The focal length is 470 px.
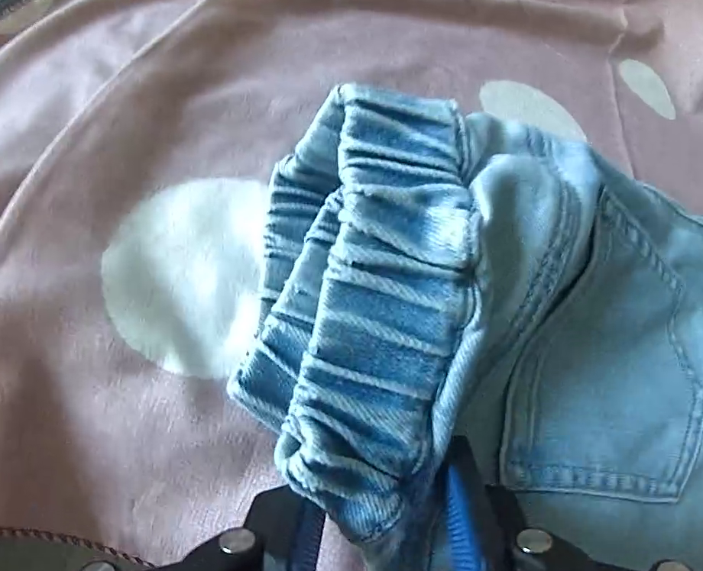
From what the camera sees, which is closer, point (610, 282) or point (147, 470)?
point (147, 470)

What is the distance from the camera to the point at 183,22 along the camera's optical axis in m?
0.184

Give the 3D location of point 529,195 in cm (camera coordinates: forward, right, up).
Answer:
(12.3, 4.9, 2.6)

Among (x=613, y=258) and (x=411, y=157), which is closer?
(x=411, y=157)

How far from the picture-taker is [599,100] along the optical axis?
280 millimetres

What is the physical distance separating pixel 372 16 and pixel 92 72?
0.517 feet

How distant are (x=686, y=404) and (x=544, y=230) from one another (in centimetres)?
12.5

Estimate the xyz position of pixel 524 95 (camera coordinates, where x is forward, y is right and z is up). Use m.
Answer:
(0.249, 0.099, 0.116)

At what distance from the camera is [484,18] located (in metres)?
0.276

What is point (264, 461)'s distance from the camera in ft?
0.420

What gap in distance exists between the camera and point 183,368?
0.129 metres

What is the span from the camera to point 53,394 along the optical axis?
0.115m

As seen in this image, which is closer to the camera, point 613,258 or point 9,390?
point 9,390

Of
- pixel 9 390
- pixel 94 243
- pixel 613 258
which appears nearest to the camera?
pixel 9 390

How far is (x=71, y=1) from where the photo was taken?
0.220m

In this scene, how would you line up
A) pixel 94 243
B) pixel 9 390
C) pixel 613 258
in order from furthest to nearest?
pixel 613 258
pixel 94 243
pixel 9 390

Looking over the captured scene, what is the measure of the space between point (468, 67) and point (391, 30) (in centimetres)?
4.9

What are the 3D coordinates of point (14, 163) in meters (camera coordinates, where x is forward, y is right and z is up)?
(0.138, -0.126, 0.049)

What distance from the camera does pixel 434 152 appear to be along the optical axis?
118 mm

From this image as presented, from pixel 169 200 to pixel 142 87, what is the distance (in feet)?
0.185

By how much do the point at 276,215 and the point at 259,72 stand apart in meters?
0.090

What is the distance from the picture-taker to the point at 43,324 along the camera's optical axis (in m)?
0.118

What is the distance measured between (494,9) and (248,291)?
0.877ft
